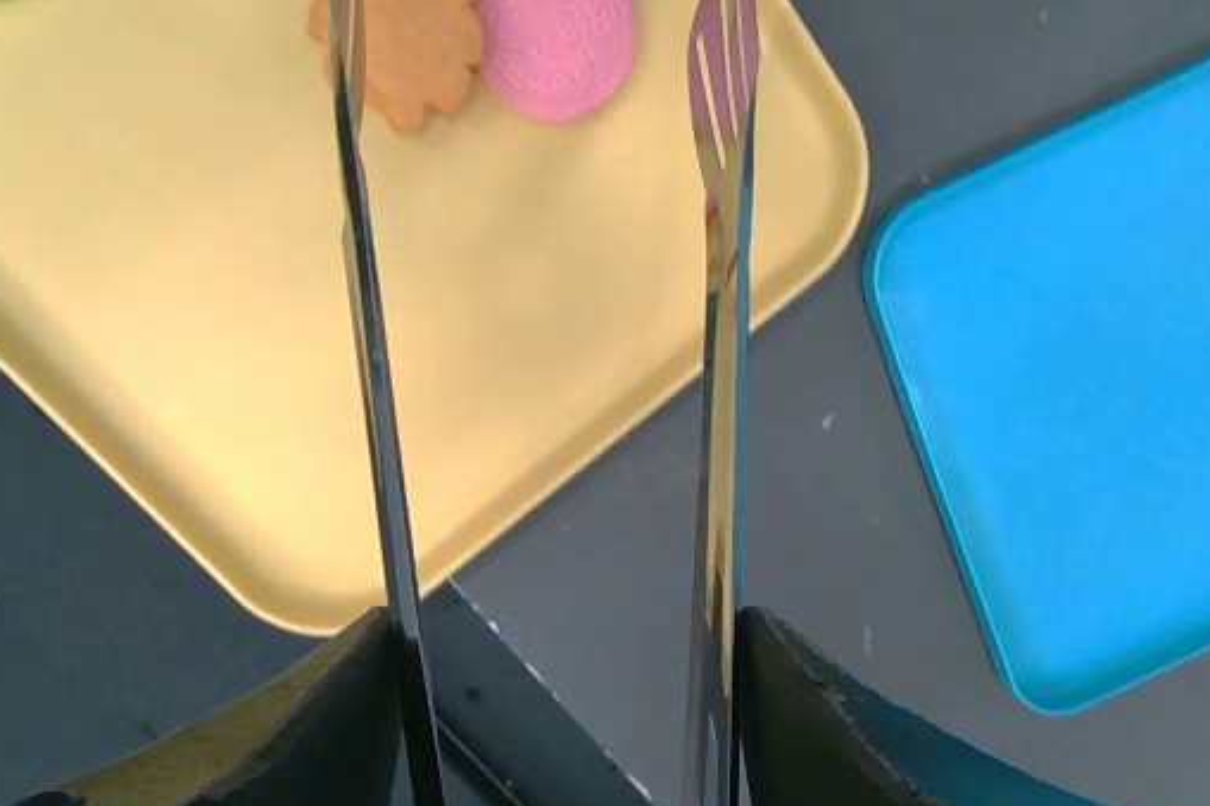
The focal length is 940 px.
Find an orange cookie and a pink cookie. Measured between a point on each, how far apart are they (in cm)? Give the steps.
Orange cookie: pixel (421, 3), depth ~ 23.0 cm
Pink cookie: pixel (559, 17), depth ~ 24.2 cm
Gap across the image ~ 3.4 cm
Depth gap = 24.2 - 23.0 = 1.2 cm
Straight-line distance = sqrt(gap across the image**2 + depth gap**2) = sqrt(3.4**2 + 1.2**2) = 3.6 cm
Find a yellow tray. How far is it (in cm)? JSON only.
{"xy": [96, 158], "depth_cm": 24.1}
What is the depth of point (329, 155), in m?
0.25
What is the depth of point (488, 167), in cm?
25.5
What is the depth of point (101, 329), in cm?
25.2
